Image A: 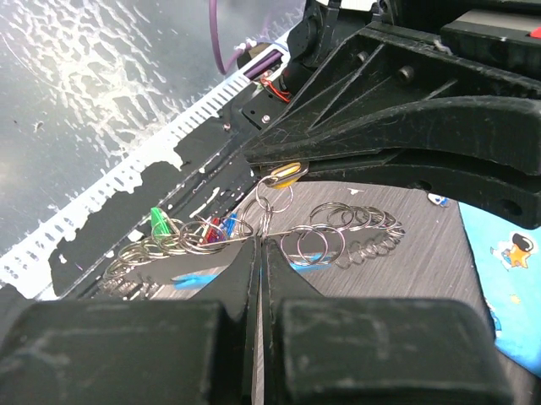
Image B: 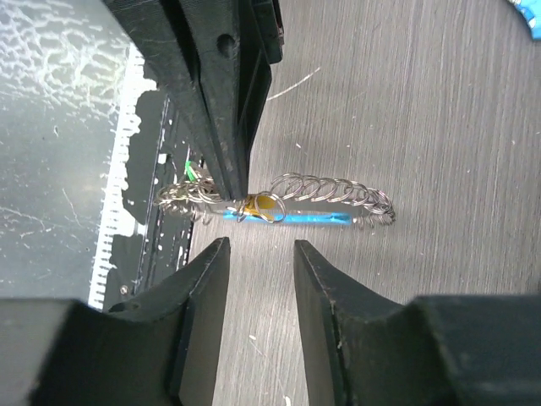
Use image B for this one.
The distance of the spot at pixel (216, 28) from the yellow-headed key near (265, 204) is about 0.095 m.
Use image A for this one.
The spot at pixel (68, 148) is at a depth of 0.367 m.
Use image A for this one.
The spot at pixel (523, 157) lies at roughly 0.095 m from the camera.
